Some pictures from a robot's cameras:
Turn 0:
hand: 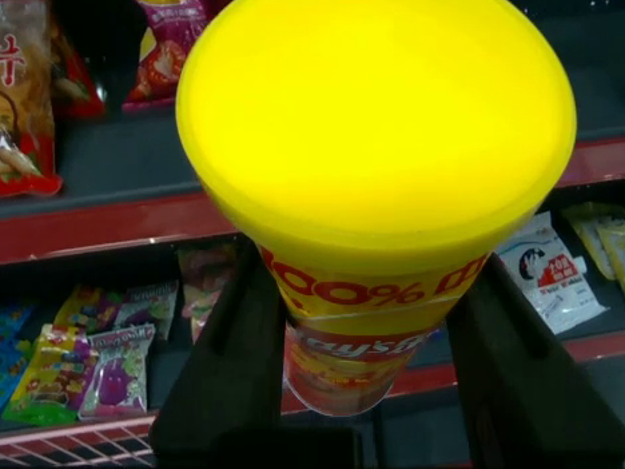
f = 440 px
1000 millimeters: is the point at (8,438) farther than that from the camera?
no
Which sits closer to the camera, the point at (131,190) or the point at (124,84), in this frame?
the point at (131,190)
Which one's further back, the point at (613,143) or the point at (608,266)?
the point at (608,266)
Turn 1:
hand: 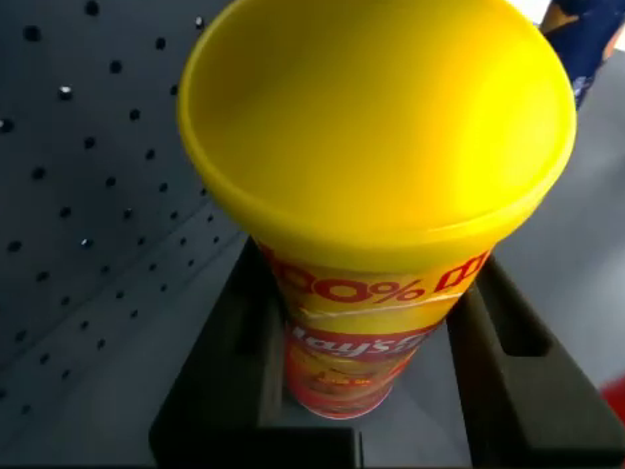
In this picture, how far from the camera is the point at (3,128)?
approx. 194 millimeters
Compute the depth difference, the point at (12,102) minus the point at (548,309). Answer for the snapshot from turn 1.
approx. -93 millimeters
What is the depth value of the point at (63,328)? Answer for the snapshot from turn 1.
approx. 258 millimeters
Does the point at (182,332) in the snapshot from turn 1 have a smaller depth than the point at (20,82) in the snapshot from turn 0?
yes
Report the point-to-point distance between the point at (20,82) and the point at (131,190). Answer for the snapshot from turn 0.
approx. 160 millimeters
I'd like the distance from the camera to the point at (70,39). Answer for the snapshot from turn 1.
approx. 199 millimeters
